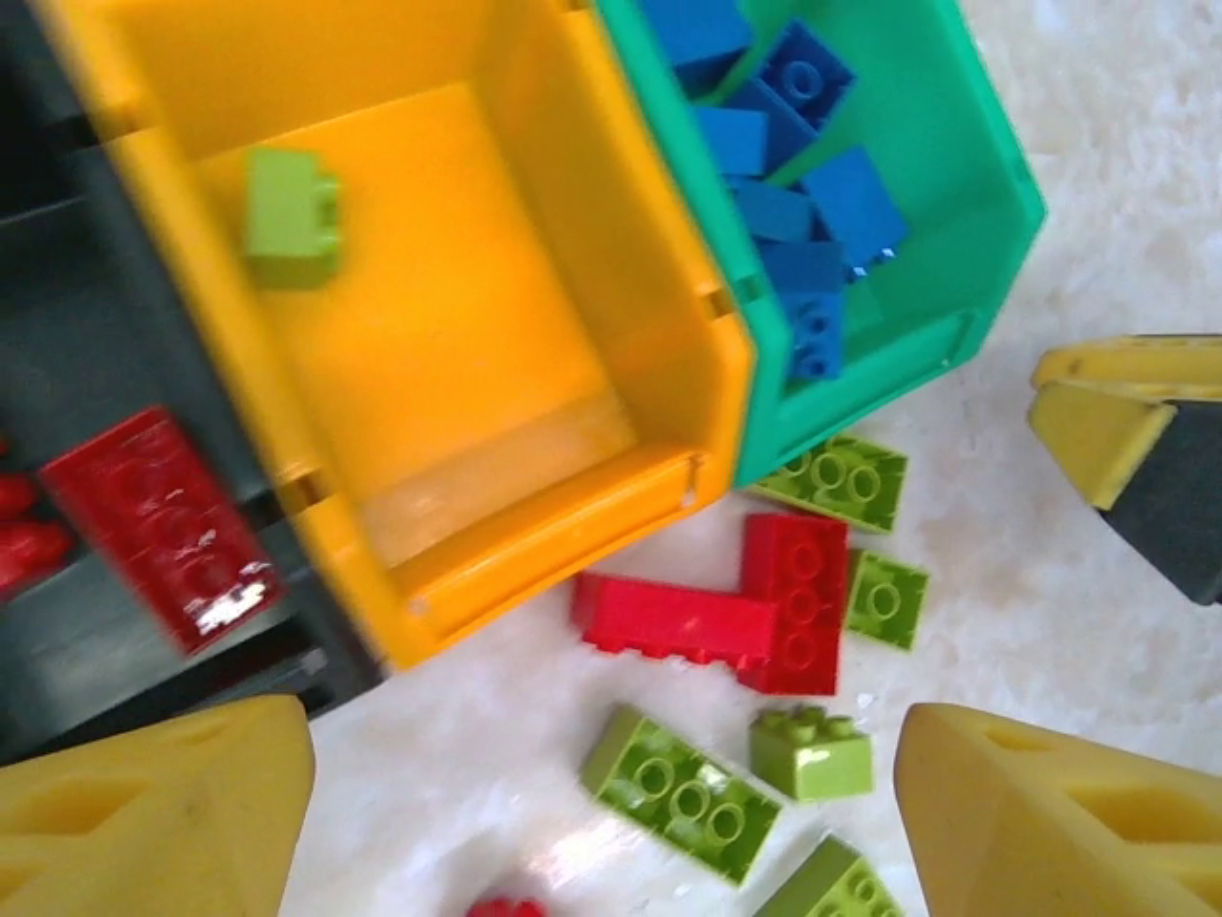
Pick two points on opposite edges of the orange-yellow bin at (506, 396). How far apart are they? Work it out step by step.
Real size: about 12.1 cm
Edges: (208, 342), (642, 127)
Size in pixels = sqrt((642 - 208)^2 + (342 - 127)^2) = 484 px
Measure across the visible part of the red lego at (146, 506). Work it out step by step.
Real size: about 6.3 cm
Edges: (98, 438), (234, 628)
Size in pixels = sqrt((234 - 98)^2 + (628 - 438)^2) = 234 px
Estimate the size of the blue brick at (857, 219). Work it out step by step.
Real size: about 3.9 cm
Edges: (825, 165), (880, 259)
Size in pixels = sqrt((880 - 825)^2 + (259 - 165)^2) = 109 px
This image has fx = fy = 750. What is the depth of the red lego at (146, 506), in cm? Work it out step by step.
Depth = focal length * real size / size in pixels = 750 * 6.3 / 234 = 20.2 cm
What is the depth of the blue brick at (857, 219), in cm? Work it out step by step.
Depth = focal length * real size / size in pixels = 750 * 3.9 / 109 = 26.8 cm
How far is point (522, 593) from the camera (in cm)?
22.5
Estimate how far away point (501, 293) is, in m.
0.260
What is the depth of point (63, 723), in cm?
21.4
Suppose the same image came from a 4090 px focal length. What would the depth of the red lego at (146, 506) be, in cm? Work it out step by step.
Depth = focal length * real size / size in pixels = 4090 * 6.3 / 234 = 110.1 cm
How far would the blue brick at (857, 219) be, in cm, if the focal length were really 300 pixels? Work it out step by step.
Depth = focal length * real size / size in pixels = 300 * 3.9 / 109 = 10.7 cm
